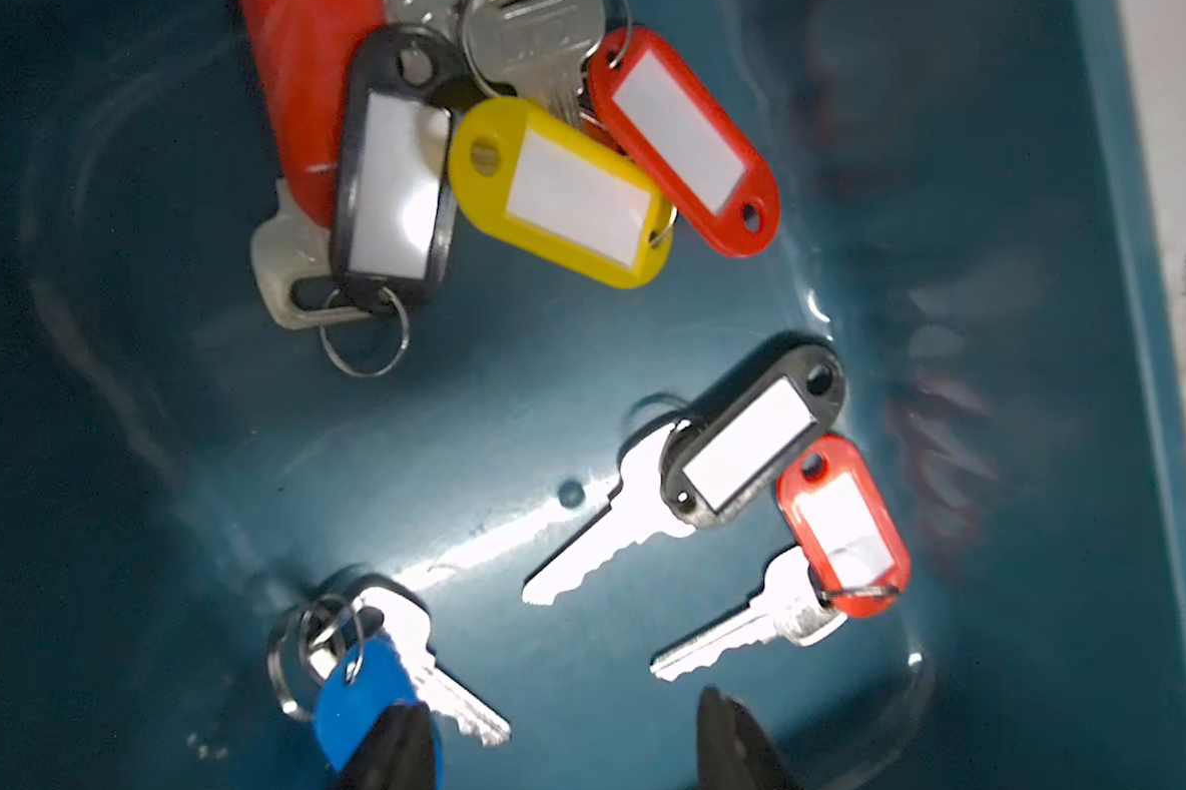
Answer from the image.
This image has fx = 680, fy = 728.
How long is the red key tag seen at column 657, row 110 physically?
Roughly 5 cm at its longest.

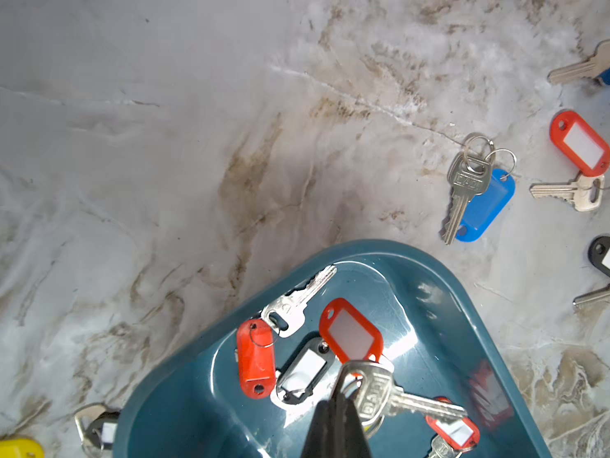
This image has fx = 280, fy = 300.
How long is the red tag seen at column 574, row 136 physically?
Roughly 5 cm at its longest.

